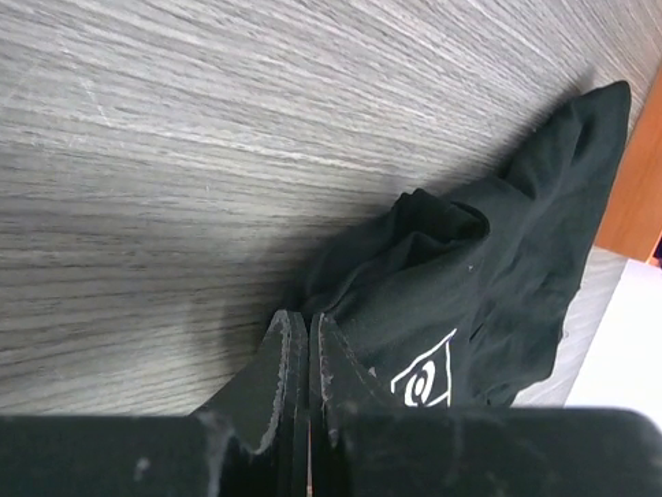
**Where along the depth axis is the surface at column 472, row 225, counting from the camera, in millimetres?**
About 196 millimetres.

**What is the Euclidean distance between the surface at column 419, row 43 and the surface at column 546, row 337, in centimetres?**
About 23.0 centimetres.

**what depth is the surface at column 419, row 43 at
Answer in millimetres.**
About 184 millimetres.

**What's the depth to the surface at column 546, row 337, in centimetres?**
About 34.3 centimetres.

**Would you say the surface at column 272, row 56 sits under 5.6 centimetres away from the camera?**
No.

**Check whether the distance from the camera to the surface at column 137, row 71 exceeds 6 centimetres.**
Yes.

